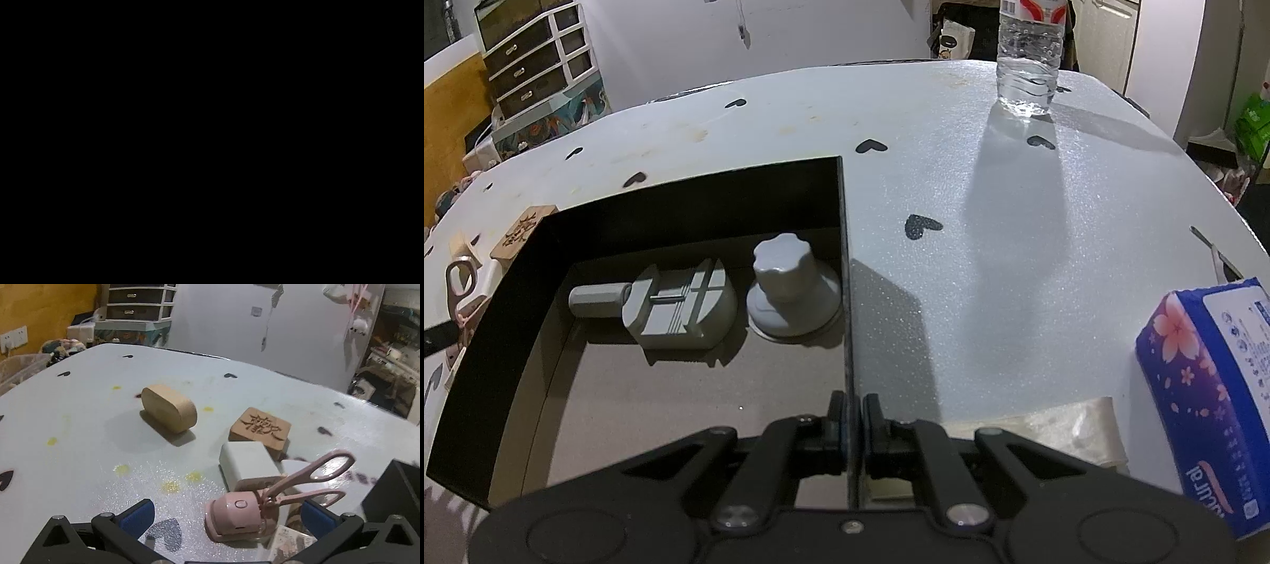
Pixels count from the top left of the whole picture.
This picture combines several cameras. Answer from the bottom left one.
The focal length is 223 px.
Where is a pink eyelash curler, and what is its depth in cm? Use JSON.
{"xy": [243, 514], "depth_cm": 16.1}
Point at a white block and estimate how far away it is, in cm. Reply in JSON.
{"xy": [246, 464], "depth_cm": 19.7}
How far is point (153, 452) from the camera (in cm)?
22.7
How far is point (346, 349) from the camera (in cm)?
105.3
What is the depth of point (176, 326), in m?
1.133
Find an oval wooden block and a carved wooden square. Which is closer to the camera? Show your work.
Oval wooden block: at (168, 408), depth ≈ 24.2 cm
Carved wooden square: at (261, 425), depth ≈ 27.2 cm
Comparison: 24.2 < 27.2
Closer to the camera: oval wooden block
